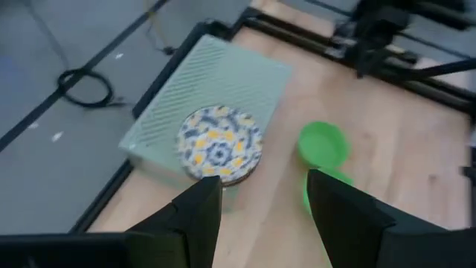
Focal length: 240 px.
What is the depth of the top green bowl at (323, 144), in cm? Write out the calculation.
Real size: about 11.6 cm
Edges: (298, 144), (348, 144)
Apparent size = 348 - 298 = 50 px
Depth = focal length * real size / apparent size = 240 * 11.6 / 50 = 55.7 cm
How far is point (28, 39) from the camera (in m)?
1.844
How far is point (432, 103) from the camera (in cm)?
69.9
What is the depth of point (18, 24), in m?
1.909
